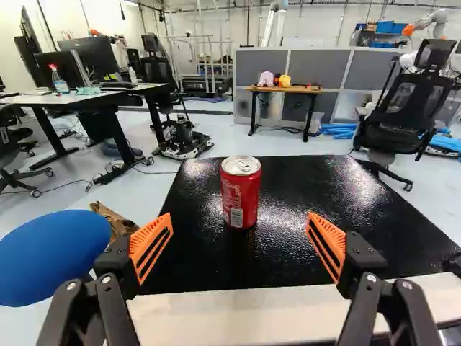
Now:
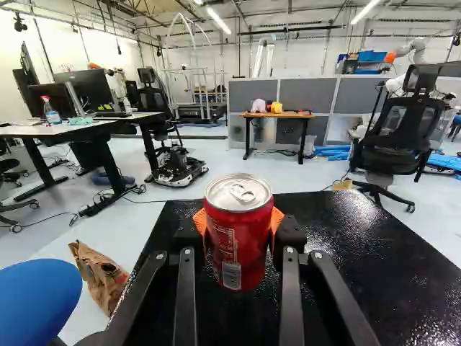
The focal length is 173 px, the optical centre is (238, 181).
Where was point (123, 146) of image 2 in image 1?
[129, 119]
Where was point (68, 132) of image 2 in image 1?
[78, 102]
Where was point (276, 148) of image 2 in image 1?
[281, 125]
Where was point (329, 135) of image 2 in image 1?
[337, 113]
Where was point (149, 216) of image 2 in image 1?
[159, 185]
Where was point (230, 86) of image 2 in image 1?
[237, 57]
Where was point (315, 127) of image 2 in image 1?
[323, 104]
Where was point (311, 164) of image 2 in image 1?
[316, 142]
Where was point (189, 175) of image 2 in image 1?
[195, 149]
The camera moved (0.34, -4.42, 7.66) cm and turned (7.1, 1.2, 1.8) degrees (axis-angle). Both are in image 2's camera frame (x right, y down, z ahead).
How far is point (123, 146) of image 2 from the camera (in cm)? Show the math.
Same point in image 1: (129, 119)
Lens distortion: small
With the camera's turn undone = (129, 119) rotated by (-7.1, -1.2, -1.8) degrees = (126, 145)
Parallax in x = 126 - 123 = 3 px, too small to triangulate
Estimated depth: about 363.2 cm
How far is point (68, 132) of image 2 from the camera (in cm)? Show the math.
Same point in image 1: (78, 102)
Lens distortion: small
With the camera's turn undone = (78, 102) rotated by (-7.1, -1.2, -1.8) degrees = (77, 130)
Parallax in x = 77 - 68 = 9 px, too small to triangulate
Estimated depth: about 119.7 cm
